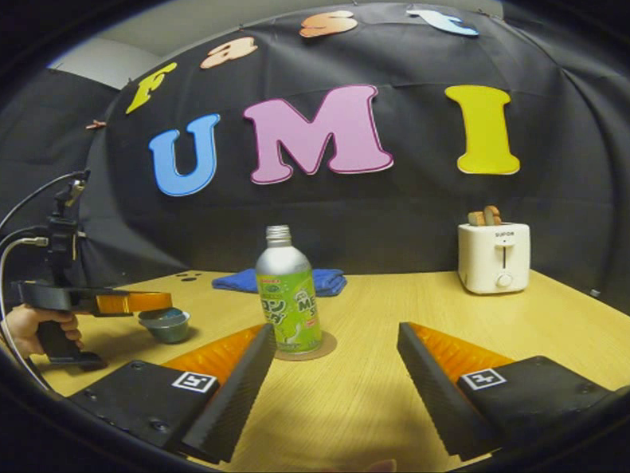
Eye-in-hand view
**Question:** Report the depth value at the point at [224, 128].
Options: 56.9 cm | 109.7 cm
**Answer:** 56.9 cm

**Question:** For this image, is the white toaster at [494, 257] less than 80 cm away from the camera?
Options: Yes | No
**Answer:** Yes

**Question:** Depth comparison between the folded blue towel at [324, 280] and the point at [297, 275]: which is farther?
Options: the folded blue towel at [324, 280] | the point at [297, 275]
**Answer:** the folded blue towel at [324, 280]

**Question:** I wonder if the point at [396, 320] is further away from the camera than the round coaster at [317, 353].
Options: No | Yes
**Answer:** Yes

